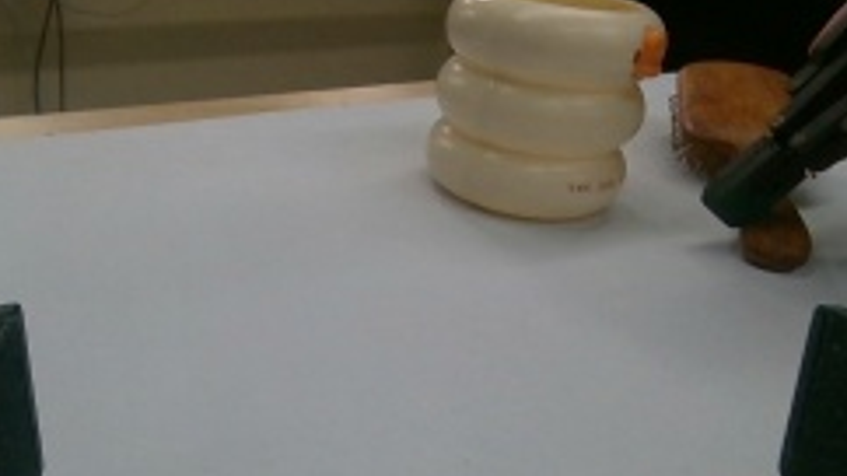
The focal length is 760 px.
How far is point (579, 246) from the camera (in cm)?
36.1
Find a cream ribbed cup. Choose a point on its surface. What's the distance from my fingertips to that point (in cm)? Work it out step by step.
Where the fingertips would meet: pixel (397, 332), depth ≈ 11.2 cm
Cream ribbed cup: pixel (540, 99), depth ≈ 34.4 cm
Forward = object depth - fingertip depth = 34.4 - 11.2 = 23.2 cm
Right of the fingertips ≈ 8.6 cm
Down from the fingertips ≈ -10.2 cm
Distance = √(forward² + right² + down²) = √(23.2² + 8.6² + (-10.2)²) = 26.8 cm
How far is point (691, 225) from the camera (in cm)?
39.7
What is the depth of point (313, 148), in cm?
44.3
